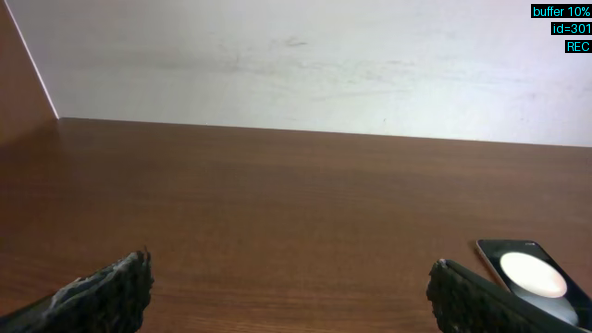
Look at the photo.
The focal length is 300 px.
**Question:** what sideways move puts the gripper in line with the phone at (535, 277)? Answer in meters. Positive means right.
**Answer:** +0.24

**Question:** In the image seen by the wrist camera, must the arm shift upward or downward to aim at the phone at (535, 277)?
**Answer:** down

